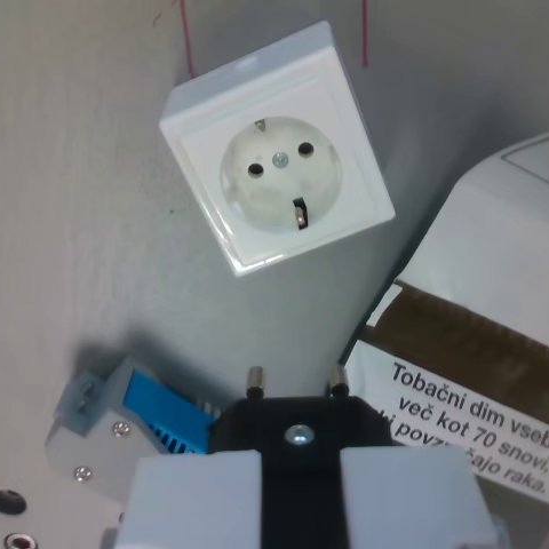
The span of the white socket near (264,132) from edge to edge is 5.9 centimetres.
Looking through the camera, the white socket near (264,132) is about 22.8 centimetres away.
